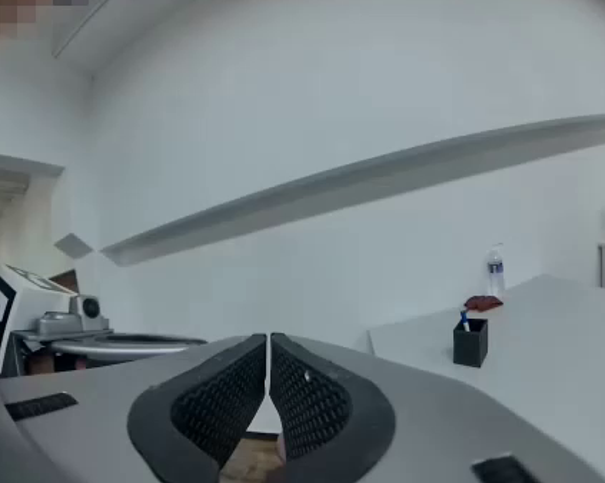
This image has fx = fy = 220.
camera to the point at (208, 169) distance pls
about 35.0 in
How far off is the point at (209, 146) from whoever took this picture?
about 34.9 in
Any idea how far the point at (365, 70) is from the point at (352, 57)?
about 3.7 in
